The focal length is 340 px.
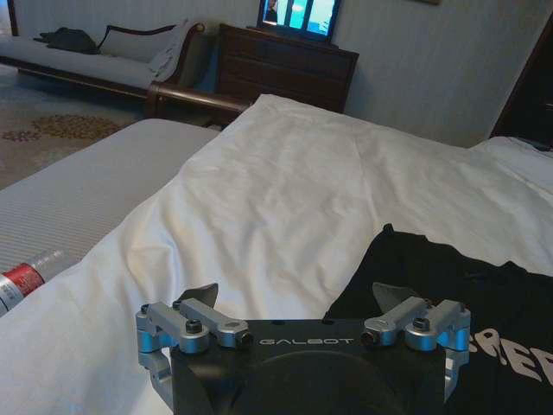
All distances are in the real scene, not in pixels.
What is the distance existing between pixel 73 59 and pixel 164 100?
68.39 inches

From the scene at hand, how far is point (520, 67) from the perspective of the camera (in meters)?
3.056

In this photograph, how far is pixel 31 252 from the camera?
2.096 feet

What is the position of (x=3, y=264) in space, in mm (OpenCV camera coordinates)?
(-490, 91, 601)

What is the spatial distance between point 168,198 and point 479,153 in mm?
1501

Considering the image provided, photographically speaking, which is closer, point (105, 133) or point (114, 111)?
point (105, 133)

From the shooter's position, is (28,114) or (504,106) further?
(504,106)

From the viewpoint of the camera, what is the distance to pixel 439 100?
324.5 centimetres

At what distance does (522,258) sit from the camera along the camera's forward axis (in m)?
0.636

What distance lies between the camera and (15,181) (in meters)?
1.676

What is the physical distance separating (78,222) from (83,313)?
513mm

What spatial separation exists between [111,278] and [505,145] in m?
1.675

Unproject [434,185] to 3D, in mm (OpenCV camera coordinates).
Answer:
(414, -73, 901)

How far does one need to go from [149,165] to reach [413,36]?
9.539 feet

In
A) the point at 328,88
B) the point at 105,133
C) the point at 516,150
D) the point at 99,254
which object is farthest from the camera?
the point at 328,88

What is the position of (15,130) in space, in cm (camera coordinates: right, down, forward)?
(-170.8, -54.0, 219.8)

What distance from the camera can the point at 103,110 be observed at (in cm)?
290.0

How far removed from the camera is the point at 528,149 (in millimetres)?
1388

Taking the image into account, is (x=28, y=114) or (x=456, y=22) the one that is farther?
(x=456, y=22)

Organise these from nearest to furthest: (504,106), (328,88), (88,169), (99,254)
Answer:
(99,254)
(88,169)
(328,88)
(504,106)

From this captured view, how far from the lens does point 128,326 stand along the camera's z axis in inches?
13.00

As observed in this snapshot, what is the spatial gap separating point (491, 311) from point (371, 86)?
313.6 cm

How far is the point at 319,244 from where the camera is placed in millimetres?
532
